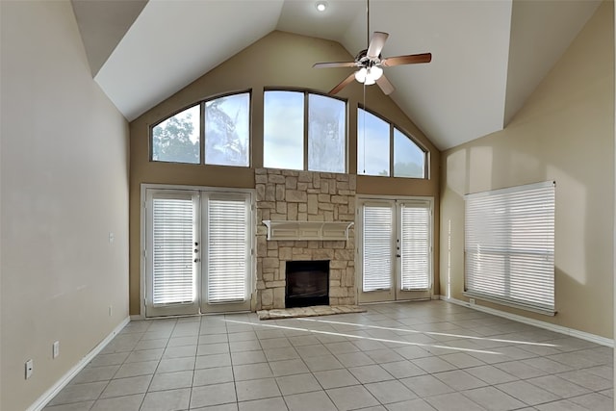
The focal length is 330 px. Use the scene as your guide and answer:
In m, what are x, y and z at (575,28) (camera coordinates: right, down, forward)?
(3.52, -2.34, 4.32)

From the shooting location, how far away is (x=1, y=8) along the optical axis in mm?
2178

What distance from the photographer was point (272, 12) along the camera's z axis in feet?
16.9

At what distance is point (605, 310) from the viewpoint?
402 cm

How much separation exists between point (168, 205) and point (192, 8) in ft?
9.39

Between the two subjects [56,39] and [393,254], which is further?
[393,254]

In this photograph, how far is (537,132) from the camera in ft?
16.0

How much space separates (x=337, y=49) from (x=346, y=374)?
5700 mm

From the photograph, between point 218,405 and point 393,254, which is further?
point 393,254

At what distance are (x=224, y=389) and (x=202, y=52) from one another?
4.40 metres

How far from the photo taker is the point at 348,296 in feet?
20.1

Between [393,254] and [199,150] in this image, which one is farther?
[393,254]

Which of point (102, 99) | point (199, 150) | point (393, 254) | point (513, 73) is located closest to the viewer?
point (102, 99)

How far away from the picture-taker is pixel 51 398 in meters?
2.75

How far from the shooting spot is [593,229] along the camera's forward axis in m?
4.12

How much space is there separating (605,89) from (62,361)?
21.8ft

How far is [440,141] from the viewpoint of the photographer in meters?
6.73

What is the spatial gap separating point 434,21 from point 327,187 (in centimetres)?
306

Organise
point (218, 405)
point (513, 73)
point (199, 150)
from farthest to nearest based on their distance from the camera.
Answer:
1. point (199, 150)
2. point (513, 73)
3. point (218, 405)

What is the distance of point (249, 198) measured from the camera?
18.8 feet

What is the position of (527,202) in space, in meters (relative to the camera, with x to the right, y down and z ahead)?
(3.35, -0.04, 4.99)

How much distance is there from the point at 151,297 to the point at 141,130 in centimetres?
266

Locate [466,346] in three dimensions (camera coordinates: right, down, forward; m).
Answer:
(1.95, 1.73, 4.05)
